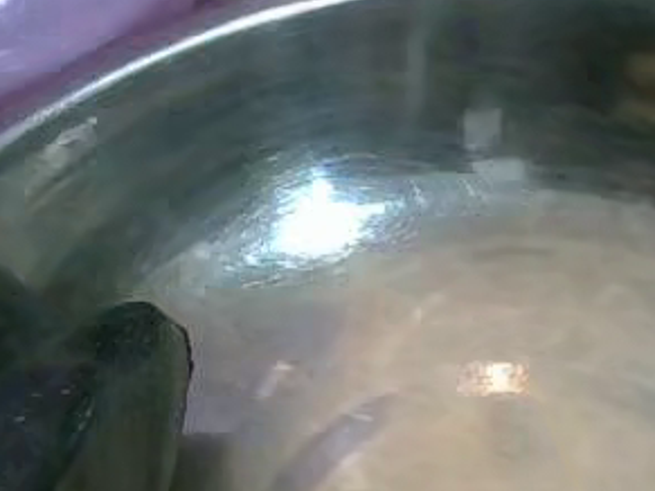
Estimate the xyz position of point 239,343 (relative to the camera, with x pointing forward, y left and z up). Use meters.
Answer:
(0.119, 0.011, -0.013)

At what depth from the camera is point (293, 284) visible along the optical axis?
123mm

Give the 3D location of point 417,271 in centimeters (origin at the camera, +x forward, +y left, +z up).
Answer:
(12.2, -1.2, -0.3)

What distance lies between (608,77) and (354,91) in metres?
0.032

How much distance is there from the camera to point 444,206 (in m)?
0.124

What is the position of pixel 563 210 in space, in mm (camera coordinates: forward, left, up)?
(122, -32, 5)

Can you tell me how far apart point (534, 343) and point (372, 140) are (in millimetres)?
34

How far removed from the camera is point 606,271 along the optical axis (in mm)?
119

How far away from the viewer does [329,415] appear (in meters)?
0.114

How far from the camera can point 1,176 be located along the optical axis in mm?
102

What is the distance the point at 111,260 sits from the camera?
117mm

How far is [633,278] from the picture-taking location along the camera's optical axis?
11.8 cm

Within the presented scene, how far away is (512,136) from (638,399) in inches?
1.49

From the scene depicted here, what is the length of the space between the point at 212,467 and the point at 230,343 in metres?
0.017

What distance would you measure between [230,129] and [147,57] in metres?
0.014

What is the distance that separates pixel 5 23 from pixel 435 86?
51 mm

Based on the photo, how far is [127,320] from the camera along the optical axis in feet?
0.317

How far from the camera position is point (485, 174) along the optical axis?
0.405ft
